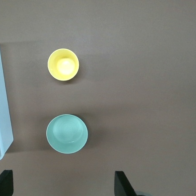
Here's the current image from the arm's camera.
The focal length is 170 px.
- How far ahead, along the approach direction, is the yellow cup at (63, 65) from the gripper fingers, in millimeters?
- About 344 millimeters.
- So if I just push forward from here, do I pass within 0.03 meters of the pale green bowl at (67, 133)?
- No.
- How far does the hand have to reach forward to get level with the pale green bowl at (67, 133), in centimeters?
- About 38 centimeters.
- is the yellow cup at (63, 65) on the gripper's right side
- No.
